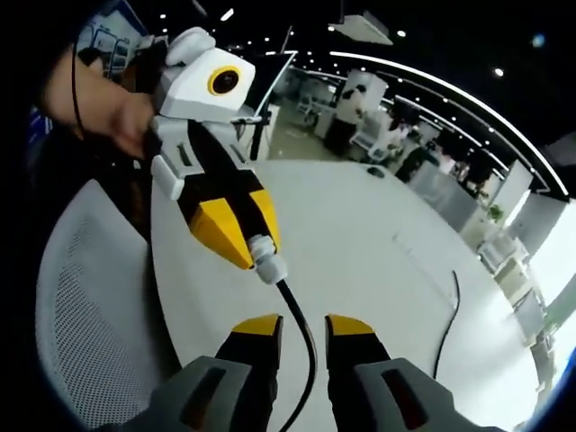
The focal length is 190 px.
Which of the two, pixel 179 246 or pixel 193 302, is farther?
pixel 179 246

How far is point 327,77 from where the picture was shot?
402.9 centimetres

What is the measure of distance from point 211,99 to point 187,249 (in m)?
0.256

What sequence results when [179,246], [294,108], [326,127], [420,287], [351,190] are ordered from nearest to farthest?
[179,246], [420,287], [351,190], [326,127], [294,108]

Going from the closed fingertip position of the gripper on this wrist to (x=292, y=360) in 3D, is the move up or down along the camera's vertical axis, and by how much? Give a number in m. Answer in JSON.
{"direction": "down", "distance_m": 0.125}

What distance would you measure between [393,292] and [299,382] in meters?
0.273

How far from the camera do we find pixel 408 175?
2201 millimetres

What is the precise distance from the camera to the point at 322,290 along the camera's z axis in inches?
12.46

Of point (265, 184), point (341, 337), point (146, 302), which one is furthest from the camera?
point (265, 184)

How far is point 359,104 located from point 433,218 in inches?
118.08

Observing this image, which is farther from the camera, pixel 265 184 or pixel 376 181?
pixel 376 181

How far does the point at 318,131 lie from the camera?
12.459ft

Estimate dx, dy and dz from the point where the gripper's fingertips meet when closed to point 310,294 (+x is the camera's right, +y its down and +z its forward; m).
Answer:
(0.019, 0.057, 0.177)

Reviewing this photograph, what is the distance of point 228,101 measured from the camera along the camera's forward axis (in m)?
0.131

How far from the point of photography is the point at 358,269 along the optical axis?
37.8cm

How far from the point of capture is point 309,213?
1.553 ft

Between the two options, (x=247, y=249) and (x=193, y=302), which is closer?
(x=247, y=249)

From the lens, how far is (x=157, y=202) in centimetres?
34.1

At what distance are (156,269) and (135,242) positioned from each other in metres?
0.060

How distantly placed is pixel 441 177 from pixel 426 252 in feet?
2.123

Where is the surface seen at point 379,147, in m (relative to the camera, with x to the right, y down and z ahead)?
(1.282, -1.184, 2.586)

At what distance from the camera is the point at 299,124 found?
4274 mm

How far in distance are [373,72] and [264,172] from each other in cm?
519.4

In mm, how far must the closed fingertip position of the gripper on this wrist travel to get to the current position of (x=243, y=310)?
161

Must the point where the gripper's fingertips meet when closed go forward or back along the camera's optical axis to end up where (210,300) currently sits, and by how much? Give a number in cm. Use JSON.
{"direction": "forward", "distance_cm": 11.7}

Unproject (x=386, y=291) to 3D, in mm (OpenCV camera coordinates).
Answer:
(190, 143, 352)

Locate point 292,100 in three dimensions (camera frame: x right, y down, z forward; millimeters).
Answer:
(-125, -3403, 4472)
